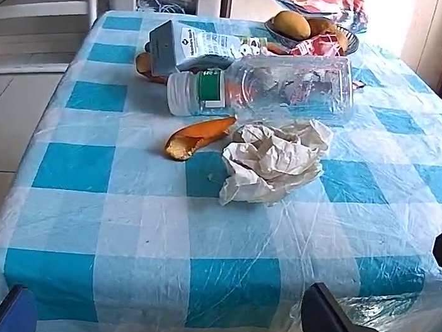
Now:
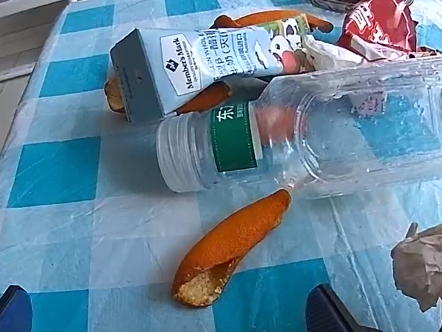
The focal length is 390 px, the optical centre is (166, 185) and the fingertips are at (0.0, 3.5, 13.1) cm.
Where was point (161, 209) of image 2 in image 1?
[163, 120]
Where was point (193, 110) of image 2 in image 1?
[189, 71]
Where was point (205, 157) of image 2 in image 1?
[193, 92]
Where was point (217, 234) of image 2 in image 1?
[193, 126]
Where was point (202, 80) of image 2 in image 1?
[199, 53]
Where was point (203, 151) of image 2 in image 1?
[192, 90]
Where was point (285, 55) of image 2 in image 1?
[248, 55]
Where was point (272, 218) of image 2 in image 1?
[224, 127]
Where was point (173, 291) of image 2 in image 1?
[164, 150]
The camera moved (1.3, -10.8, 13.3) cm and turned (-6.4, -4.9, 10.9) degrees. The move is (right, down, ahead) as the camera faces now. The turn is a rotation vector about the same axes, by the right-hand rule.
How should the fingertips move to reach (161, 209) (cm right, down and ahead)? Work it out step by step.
Same point in image 1: (163, 120)
Lens distortion: small
With the camera's turn undone = (163, 120) rotated by (6.4, 4.9, -10.9) degrees = (180, 73)
Disparity in y = 73 - 209 = -136 px
Pixels from centre = 73 - 185 = -112 px
Depth = (focal length × move down - pixels from centre × move ahead) / disparity = (390 × (-10.8) - (-112) × 13.3) / (-136) = (-4212 - (-1489.6)) / (-136) = -2722.4 / (-136) = 20.0 cm
Right of the camera = (x - centre x) × depth / focal length = (161 - 166) × 20.0 / 390 = -0.3 cm
Down from the camera = (y - centre y) × depth / focal length = (209 - 185) × 20.0 / 390 = 1.2 cm
Offset = (right, down, depth) - fingertips = (-0.3, 1.2, 20.0) - (0.0, 3.5, 13.1) = (-0.3, -2.3, 6.9) cm
Is that point where the fingertips would close? no
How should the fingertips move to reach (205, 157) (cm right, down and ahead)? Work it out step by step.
Same point in image 1: (193, 92)
Lens distortion: small
With the camera's turn undone = (193, 92) rotated by (6.4, 4.9, -10.9) degrees = (205, 37)
Disparity in y = 37 - 157 = -120 px
Pixels from centre = 37 - 185 = -148 px
Depth = (focal length × move down - pixels from centre × move ahead) / disparity = (390 × (-10.8) - (-148) × 13.3) / (-120) = (-4212 - (-1968.4)) / (-120) = -2243.6 / (-120) = 18.7 cm
Right of the camera = (x - centre x) × depth / focal length = (205 - 166) × 18.7 / 390 = 1.9 cm
Down from the camera = (y - centre y) × depth / focal length = (157 - 185) × 18.7 / 390 = -1.3 cm
Offset = (right, down, depth) - fingertips = (1.9, -1.3, 18.7) - (0.0, 3.5, 13.1) = (1.9, -4.8, 5.6) cm
Is that point where the fingertips would close? no
